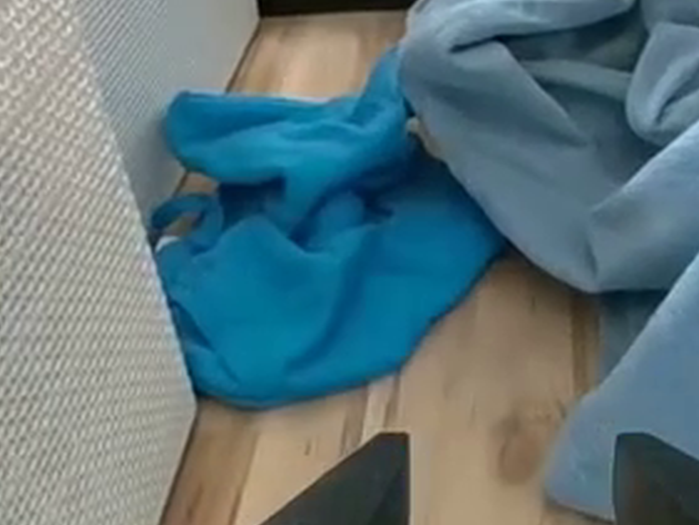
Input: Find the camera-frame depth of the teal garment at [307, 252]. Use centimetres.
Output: Around 39.9 centimetres.
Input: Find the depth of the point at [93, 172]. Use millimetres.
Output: Around 264 millimetres.
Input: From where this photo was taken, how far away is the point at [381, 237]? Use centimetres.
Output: Around 40.2 centimetres.
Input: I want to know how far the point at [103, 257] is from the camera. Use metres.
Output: Around 0.271 metres.
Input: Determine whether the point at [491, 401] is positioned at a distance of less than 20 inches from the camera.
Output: Yes.
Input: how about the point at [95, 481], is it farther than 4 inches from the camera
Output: Yes.
